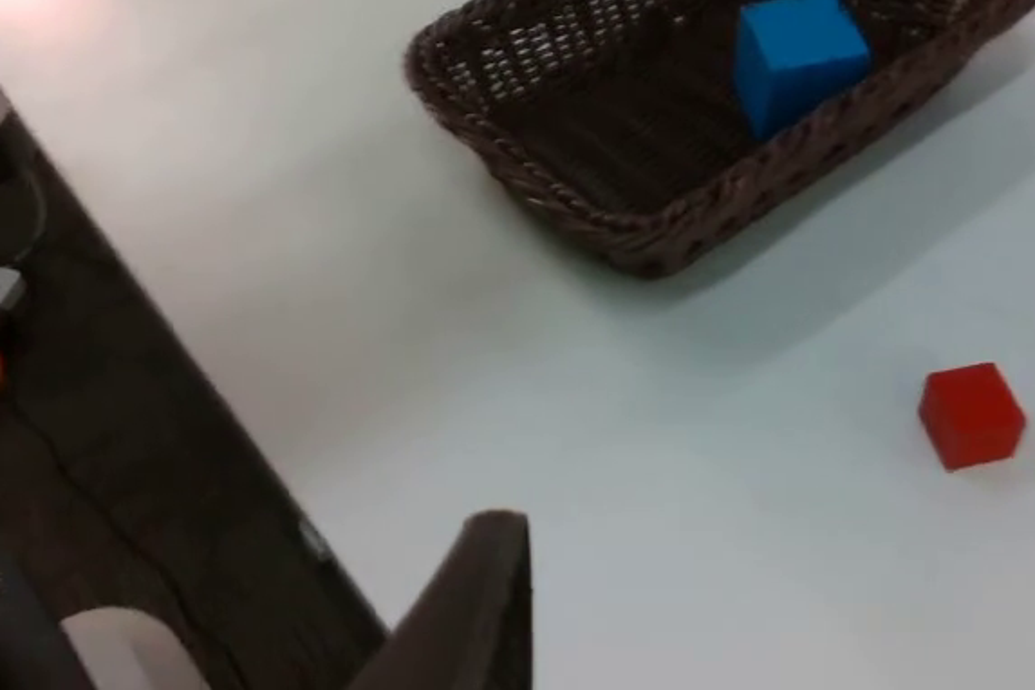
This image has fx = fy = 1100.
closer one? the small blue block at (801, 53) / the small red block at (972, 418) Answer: Should be the small red block.
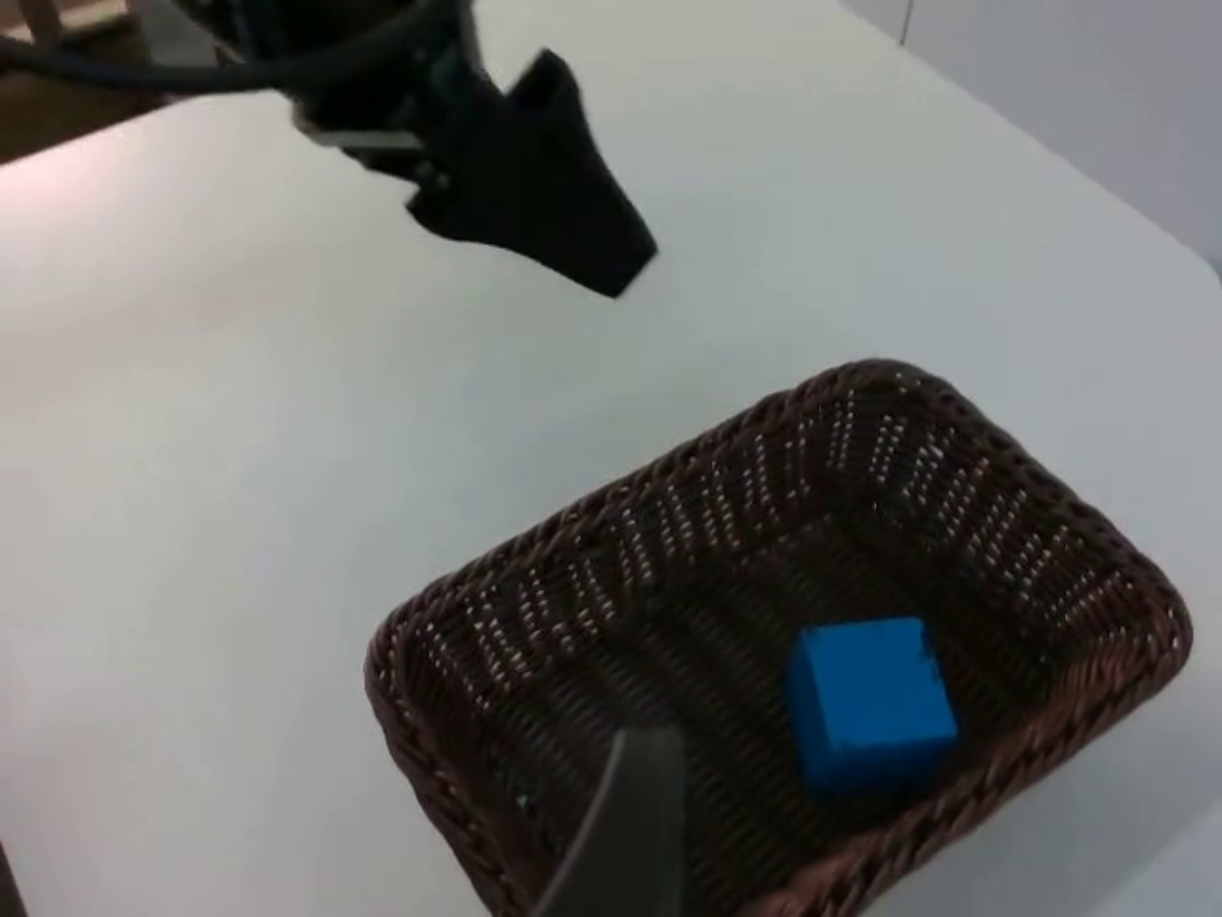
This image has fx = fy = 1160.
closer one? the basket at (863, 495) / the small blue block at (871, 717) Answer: Should be the small blue block.
